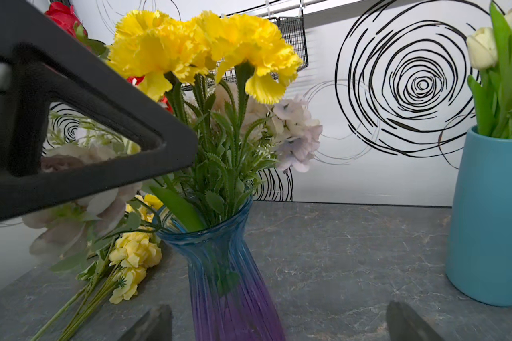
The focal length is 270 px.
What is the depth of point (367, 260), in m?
0.474
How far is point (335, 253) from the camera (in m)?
0.501
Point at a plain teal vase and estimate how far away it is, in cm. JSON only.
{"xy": [497, 194], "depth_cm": 31.0}
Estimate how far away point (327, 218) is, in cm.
60.5
